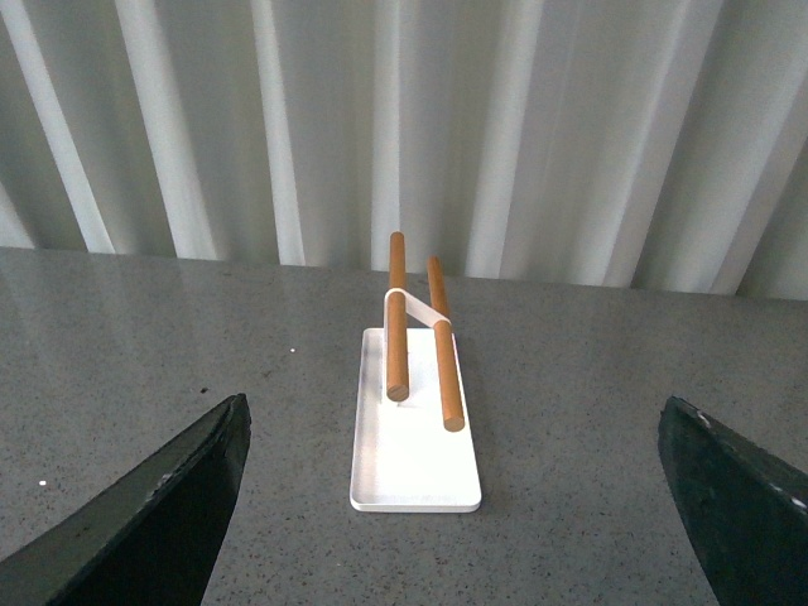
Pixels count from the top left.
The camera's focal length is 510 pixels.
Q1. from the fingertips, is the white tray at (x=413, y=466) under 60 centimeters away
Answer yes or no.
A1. Yes.

